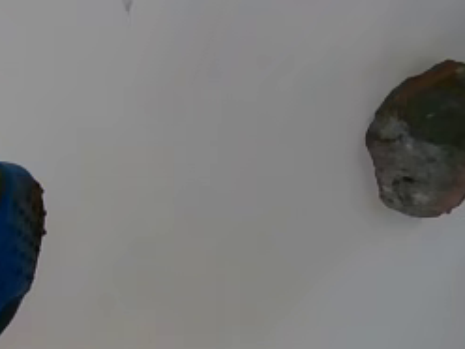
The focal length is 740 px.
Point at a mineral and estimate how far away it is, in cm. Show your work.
Position in the image: (430, 137)
Endpoints: (401, 211), (453, 60)
Apparent size = √((453 − 401)² + (211 − 60)²) = 160 px
Actual size ≈ 2.8 cm
Distance from the camera = focal length × actual size ÷ apparent size = 740 × 2.8 ÷ 160 = 12.9 cm
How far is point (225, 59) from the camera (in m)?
0.139
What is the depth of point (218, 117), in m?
0.142
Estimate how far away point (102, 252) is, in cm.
14.8
